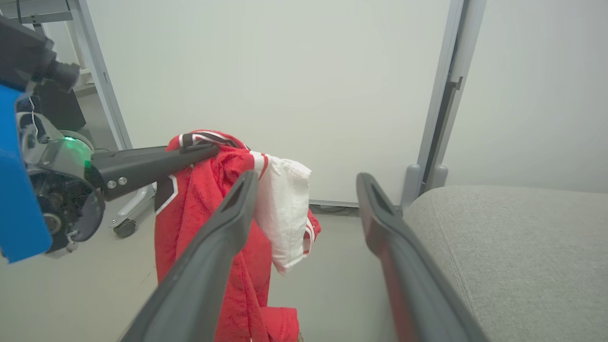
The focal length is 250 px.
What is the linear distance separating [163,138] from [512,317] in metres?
0.942

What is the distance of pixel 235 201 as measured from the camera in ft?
0.294

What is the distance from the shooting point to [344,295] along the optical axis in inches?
25.47

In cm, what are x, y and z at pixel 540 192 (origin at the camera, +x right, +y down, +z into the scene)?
(42.6, 4.0, 42.6)

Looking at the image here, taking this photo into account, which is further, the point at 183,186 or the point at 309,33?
the point at 309,33

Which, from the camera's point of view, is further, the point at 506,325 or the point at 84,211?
the point at 506,325

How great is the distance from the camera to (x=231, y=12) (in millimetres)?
614

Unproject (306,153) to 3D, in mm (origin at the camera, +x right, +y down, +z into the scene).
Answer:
(6, -57, 783)

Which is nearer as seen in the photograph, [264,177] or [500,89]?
[264,177]

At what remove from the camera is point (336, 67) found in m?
0.643

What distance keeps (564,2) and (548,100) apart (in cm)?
22.7

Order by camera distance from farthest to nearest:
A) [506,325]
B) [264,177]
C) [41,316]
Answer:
1. [41,316]
2. [506,325]
3. [264,177]

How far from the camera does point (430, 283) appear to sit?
0.061 m

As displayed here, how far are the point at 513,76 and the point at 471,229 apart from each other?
0.480 metres

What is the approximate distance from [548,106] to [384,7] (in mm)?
497

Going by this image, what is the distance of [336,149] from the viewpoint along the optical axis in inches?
30.01

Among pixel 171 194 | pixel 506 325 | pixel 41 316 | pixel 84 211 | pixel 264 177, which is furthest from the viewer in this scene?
pixel 41 316

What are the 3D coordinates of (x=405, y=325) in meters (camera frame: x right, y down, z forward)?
(0.025, 0.038, 0.061)

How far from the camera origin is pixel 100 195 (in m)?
0.137

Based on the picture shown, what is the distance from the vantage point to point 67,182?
127mm

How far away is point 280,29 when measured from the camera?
617mm

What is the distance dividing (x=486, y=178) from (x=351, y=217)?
17.55 inches

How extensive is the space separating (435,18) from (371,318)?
28.54 inches
